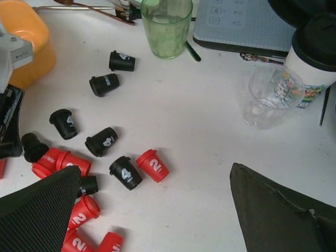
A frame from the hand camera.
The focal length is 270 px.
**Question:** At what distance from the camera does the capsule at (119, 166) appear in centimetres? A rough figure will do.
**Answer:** 37

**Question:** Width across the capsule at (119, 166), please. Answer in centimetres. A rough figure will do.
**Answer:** 3

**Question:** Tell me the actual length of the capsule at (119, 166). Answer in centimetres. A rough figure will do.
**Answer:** 4

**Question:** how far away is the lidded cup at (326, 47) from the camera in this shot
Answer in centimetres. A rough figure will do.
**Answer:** 32

